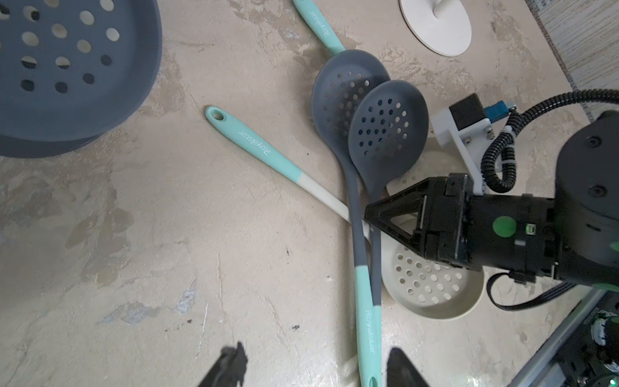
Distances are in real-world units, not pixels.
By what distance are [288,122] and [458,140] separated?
17.4 cm

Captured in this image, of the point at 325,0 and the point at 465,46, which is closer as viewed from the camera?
the point at 325,0

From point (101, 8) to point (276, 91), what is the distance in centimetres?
20.4

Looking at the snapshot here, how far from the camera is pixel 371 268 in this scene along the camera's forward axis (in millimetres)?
303

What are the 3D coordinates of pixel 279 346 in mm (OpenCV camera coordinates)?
(-27, 131, 269)

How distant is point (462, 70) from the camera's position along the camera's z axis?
0.460 m

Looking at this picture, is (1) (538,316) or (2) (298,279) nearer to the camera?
(2) (298,279)

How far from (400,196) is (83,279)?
10.90 inches

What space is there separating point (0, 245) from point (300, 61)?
1.035 feet

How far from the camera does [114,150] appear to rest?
0.263m

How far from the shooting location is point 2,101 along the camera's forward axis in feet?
0.445

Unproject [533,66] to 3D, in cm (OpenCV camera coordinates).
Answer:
(41.2, -21.8, 53.4)

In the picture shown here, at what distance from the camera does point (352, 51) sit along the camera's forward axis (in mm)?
313

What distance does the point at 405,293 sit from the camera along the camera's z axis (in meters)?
0.303

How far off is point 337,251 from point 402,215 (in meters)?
0.078

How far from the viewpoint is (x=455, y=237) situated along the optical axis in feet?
0.727

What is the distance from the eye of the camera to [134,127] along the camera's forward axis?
273mm

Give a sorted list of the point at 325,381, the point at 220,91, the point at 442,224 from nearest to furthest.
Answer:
1. the point at 442,224
2. the point at 325,381
3. the point at 220,91

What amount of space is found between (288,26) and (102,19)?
25.8 centimetres

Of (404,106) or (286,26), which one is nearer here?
(404,106)

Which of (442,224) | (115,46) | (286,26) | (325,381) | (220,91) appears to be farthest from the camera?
(286,26)

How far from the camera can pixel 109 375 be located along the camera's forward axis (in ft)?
0.734

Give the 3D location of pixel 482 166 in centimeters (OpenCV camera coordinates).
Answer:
(14.8, -2.2, 25.0)
